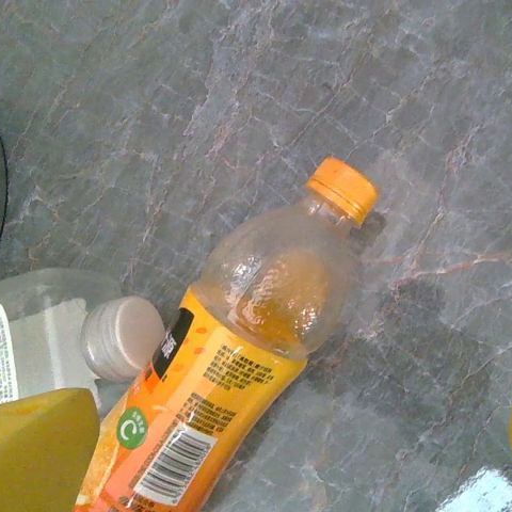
Q: Quick one: lateral offset from the jaws to the orange-capped bottle at pixel (267, 320)?
A: Estimate: 0.6 inches left.
Q: With 1 inch more along my pointing direction, would I still be short of the orange-capped bottle at pixel (267, 320)?
A: Yes.
